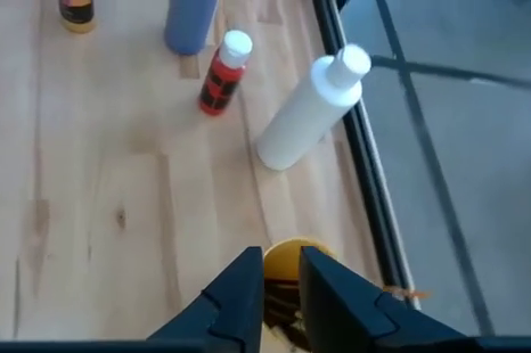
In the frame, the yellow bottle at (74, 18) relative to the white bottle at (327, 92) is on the left.
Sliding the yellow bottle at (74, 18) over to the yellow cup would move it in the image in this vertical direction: down.
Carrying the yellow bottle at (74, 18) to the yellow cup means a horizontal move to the right in the frame.
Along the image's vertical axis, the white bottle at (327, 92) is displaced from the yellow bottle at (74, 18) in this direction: down.
